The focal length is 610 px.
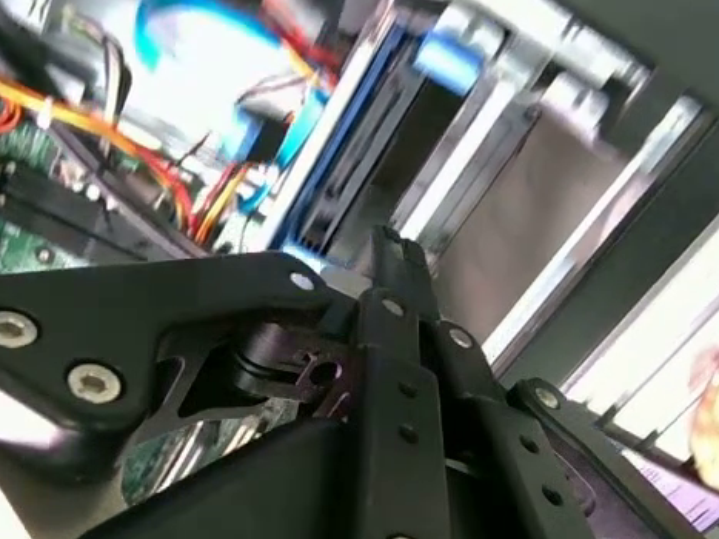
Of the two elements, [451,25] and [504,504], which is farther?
[451,25]

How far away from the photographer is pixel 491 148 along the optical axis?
0.331 meters

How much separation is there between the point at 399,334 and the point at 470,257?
207 millimetres

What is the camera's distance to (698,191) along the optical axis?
0.539ft

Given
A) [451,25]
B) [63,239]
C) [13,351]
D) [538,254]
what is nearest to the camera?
[13,351]

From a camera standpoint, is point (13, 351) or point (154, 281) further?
point (154, 281)

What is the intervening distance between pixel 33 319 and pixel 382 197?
0.125 metres

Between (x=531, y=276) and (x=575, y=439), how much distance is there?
5.28 inches

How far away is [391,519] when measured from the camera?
0.067 meters

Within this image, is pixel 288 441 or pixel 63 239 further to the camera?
pixel 63 239

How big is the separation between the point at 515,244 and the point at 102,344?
218 mm

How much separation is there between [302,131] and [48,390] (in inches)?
7.79

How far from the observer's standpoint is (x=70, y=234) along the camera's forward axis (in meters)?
0.337

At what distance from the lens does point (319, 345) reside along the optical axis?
11.7 centimetres

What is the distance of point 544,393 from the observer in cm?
12.2

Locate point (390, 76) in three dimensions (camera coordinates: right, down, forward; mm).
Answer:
(9, -54, 175)

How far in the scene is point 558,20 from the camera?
152 millimetres

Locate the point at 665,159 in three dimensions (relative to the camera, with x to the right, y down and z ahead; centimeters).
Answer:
(8.2, -2.9, 16.6)

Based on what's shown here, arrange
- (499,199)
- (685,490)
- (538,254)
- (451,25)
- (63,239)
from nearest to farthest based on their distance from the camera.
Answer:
(451,25)
(538,254)
(499,199)
(63,239)
(685,490)

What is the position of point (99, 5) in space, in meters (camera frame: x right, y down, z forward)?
(-0.130, -0.131, 0.306)

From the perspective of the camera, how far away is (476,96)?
0.571 ft

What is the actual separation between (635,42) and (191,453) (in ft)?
0.903

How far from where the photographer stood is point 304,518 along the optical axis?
0.071 m
